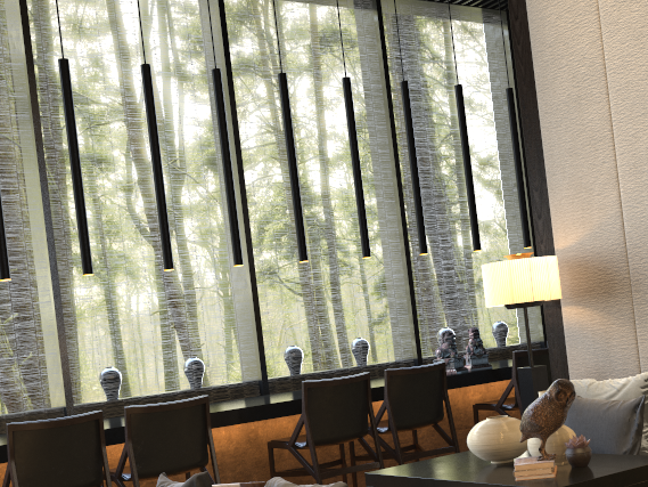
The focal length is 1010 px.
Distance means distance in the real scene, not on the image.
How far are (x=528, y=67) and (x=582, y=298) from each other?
122cm

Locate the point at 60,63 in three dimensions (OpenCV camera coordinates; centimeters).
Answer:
(-151, -103, 613)

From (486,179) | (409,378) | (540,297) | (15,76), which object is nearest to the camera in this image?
(540,297)

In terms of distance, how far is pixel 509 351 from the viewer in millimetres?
9202

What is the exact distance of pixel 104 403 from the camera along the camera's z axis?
284 inches

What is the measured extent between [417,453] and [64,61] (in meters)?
3.11

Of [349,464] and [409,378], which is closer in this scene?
[409,378]

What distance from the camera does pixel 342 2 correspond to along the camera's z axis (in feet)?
28.7

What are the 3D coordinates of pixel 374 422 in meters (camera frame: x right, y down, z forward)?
(0.30, 1.06, 5.93)

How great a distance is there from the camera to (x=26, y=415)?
22.8 ft

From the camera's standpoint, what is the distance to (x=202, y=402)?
5381mm

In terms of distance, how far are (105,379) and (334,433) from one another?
7.15 ft

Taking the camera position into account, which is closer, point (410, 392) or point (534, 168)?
point (534, 168)

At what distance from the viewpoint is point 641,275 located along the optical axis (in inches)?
180

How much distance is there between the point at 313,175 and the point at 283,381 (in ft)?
5.62

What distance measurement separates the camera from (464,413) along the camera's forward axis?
7.26 meters

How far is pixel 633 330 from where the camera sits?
4630 millimetres

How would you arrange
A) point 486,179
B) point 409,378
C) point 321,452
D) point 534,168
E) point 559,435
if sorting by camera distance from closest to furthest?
point 559,435 < point 534,168 < point 409,378 < point 321,452 < point 486,179

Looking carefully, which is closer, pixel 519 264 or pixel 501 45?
pixel 519 264

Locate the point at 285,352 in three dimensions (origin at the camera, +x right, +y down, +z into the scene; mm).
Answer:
(-305, 867, 8009)

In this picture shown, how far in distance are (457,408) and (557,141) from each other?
9.20ft

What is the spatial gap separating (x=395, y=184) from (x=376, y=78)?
0.95 metres

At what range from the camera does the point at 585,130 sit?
15.9 ft
